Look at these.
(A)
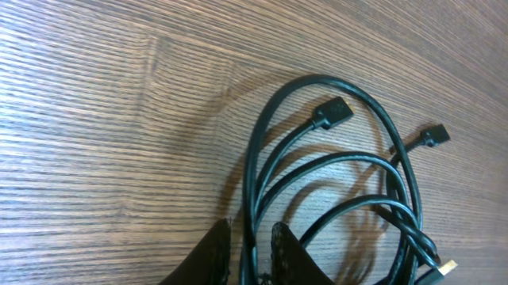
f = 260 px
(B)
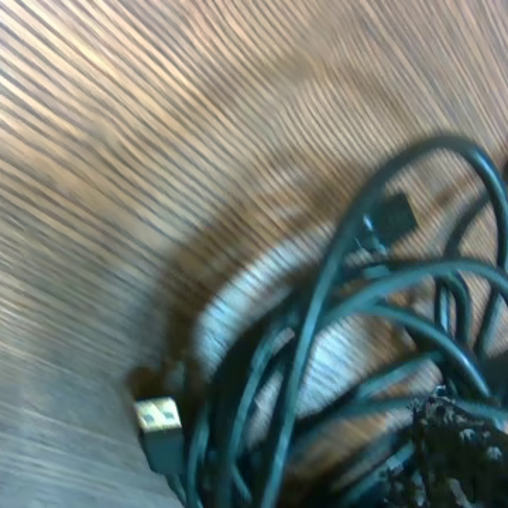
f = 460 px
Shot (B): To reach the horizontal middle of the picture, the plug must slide right.
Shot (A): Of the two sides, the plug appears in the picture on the right.
